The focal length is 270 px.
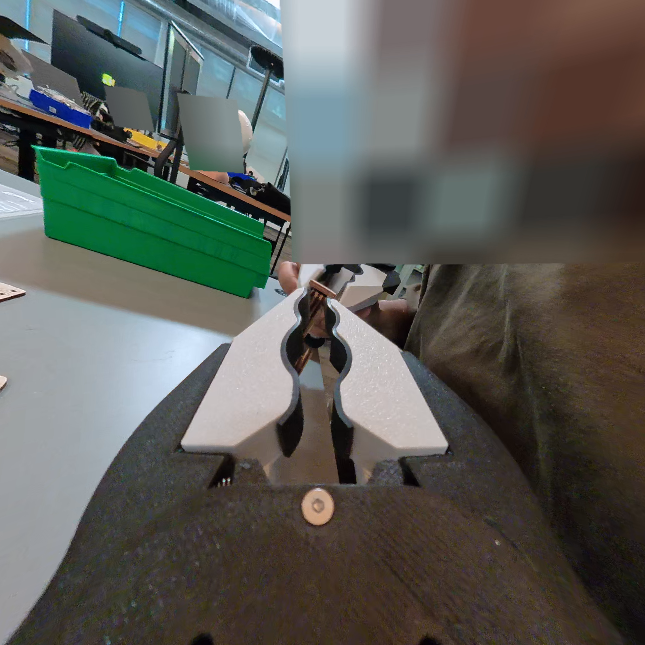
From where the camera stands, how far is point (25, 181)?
0.487m

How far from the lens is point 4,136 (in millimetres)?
3187

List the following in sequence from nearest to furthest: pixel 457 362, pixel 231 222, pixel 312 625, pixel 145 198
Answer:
pixel 312 625
pixel 457 362
pixel 145 198
pixel 231 222

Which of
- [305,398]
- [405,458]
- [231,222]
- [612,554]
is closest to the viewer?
[405,458]

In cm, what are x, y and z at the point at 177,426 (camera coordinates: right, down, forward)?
(-3.7, 2.6, 6.8)

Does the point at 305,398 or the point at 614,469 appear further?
the point at 305,398

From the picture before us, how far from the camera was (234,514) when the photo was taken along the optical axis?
4.9cm

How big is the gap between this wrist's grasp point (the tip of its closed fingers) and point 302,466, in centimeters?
13.8

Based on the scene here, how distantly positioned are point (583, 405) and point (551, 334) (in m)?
0.048

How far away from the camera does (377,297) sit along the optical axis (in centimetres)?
20.8

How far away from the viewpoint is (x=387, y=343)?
0.322 feet

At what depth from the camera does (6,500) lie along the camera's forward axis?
0.405ft

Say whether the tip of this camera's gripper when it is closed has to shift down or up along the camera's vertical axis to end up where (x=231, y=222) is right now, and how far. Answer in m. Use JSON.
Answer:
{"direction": "up", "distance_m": 0.194}

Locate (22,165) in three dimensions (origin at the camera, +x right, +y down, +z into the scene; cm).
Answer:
(-241.8, -126.3, 218.0)

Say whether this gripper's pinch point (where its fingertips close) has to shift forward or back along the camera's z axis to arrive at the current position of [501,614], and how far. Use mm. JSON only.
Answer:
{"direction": "back", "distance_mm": 114}

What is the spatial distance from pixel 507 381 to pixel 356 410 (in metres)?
0.178

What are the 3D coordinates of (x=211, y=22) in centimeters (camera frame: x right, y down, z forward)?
(-190.0, -515.1, 464.4)

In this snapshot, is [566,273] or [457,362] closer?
[566,273]

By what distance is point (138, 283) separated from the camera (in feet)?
1.136

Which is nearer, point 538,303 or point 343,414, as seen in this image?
point 343,414

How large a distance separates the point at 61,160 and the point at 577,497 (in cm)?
58.4

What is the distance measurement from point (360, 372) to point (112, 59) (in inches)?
273.94

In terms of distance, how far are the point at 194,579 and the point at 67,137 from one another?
3.204 metres

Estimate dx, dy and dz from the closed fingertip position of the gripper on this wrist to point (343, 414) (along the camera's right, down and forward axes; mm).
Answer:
(6, 39, -80)

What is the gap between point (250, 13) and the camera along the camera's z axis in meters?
3.784

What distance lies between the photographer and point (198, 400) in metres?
0.076

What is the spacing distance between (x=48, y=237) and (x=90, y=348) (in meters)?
0.245
